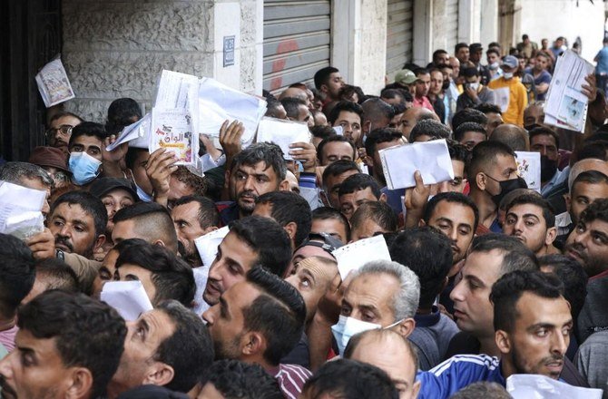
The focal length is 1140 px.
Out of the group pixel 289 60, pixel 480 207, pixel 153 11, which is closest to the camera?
pixel 480 207

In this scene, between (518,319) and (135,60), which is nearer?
(518,319)

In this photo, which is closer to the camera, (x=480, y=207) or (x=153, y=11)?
(x=480, y=207)

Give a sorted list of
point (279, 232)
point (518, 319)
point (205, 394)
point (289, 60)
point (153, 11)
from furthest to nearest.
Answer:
point (289, 60), point (153, 11), point (279, 232), point (518, 319), point (205, 394)

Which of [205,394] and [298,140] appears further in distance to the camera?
[298,140]

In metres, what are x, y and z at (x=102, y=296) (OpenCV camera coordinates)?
(-0.77, 0.37, 4.34)

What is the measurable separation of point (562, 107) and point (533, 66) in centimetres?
1186

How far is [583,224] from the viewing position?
6.14m

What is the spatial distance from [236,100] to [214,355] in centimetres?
336

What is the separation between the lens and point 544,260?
540 cm

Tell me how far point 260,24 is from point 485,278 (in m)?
5.59

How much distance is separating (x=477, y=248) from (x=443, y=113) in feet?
30.8

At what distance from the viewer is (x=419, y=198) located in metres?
6.79

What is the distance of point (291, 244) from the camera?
543 centimetres

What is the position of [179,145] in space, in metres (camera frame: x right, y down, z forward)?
(-0.73, -0.31, 6.64)

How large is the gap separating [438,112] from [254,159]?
25.9ft

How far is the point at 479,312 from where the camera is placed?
500 cm

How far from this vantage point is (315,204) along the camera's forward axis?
762cm

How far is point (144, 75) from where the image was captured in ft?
29.6

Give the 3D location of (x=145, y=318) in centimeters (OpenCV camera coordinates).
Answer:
(-54, 41, 388)

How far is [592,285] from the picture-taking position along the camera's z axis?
18.1ft

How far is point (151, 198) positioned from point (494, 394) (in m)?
3.80

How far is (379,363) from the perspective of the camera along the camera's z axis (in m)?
3.84
